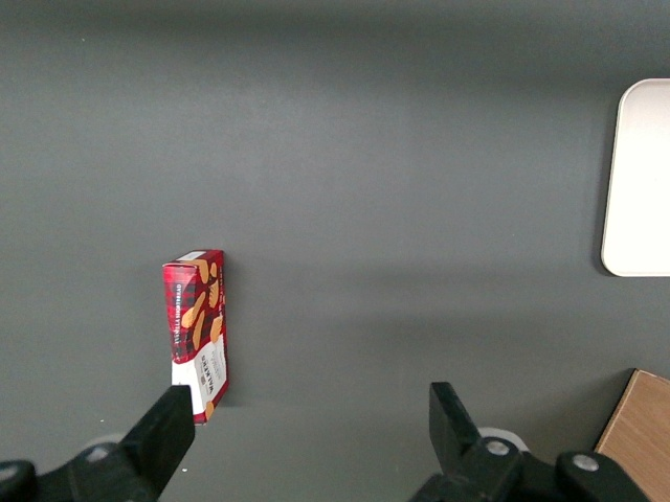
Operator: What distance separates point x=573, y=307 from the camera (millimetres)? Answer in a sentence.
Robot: From the lens, point x=573, y=307 is about 559 mm away.
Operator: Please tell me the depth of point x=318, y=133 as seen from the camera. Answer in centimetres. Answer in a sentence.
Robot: In camera coordinates, point x=318, y=133 has a depth of 51.7 cm.
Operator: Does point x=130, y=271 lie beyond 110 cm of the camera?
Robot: nope
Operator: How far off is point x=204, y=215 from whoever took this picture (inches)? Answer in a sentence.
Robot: Along the camera's viewing axis, point x=204, y=215 is 20.9 in out.
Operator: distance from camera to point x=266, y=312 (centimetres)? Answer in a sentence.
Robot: The distance from the camera to point x=266, y=312 is 55.3 cm.
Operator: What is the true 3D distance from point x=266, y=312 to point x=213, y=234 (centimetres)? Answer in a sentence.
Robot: The Euclidean distance from point x=266, y=312 to point x=213, y=234 measures 12.6 cm.
